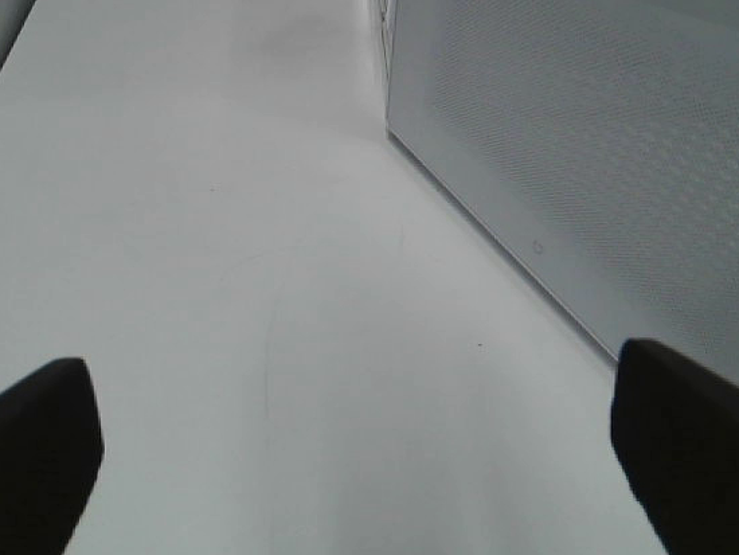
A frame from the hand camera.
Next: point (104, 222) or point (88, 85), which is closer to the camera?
point (104, 222)
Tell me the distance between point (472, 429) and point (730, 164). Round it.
20 cm
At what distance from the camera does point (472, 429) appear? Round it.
40 cm
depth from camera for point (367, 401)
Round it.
41 cm
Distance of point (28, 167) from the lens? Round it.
53 cm
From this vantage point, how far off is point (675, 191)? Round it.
33 cm
